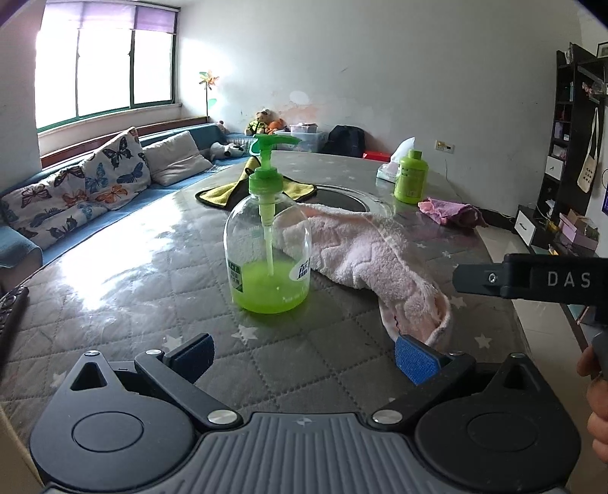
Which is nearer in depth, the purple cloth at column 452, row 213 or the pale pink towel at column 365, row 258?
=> pale pink towel
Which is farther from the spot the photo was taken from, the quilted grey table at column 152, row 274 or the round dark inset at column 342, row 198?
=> round dark inset
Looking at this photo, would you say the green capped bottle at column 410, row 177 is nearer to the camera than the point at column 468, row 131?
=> yes
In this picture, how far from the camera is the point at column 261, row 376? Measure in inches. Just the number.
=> 8.4
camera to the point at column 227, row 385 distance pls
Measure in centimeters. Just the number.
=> 20.1
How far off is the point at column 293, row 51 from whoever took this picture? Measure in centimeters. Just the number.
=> 213.7
